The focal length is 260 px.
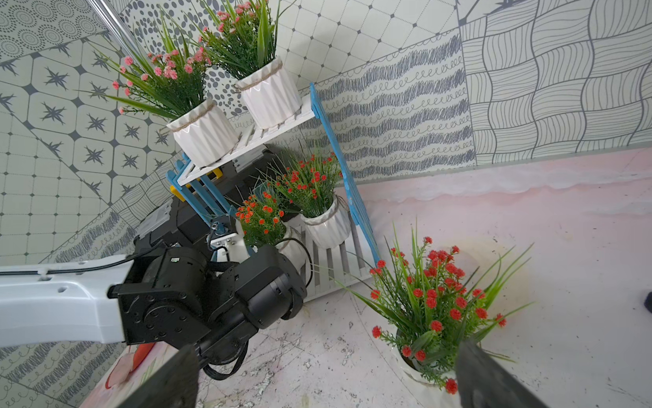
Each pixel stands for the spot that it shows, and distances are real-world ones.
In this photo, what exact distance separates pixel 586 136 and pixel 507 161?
12.5cm

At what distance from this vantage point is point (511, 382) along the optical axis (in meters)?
0.07

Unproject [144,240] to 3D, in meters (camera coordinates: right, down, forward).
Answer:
(-0.428, 0.081, 0.617)

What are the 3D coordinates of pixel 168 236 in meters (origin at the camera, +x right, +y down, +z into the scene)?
(-0.368, 0.071, 0.614)

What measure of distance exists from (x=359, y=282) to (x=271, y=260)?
0.26 m

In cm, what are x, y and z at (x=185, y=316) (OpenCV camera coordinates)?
(-13.0, 9.6, 24.1)

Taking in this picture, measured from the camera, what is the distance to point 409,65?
1.730 feet

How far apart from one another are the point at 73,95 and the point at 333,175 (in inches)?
26.80

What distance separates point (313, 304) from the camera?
0.50 m

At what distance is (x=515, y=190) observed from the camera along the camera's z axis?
1.610ft

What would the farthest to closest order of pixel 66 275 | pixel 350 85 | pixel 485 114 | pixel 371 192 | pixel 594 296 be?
pixel 371 192
pixel 350 85
pixel 485 114
pixel 594 296
pixel 66 275

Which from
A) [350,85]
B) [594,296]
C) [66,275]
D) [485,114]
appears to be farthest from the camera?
[350,85]

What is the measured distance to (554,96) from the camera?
1.543ft

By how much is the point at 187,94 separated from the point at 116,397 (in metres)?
0.60

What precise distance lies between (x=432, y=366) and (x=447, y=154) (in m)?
0.47

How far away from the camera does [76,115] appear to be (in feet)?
2.14

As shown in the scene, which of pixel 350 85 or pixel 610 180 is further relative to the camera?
pixel 350 85

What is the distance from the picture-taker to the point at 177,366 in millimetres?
78

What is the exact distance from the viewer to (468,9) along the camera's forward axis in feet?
1.46

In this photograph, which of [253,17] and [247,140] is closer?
[253,17]

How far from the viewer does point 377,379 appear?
36.0 centimetres

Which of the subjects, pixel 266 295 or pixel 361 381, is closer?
pixel 266 295

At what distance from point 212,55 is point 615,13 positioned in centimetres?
58.4
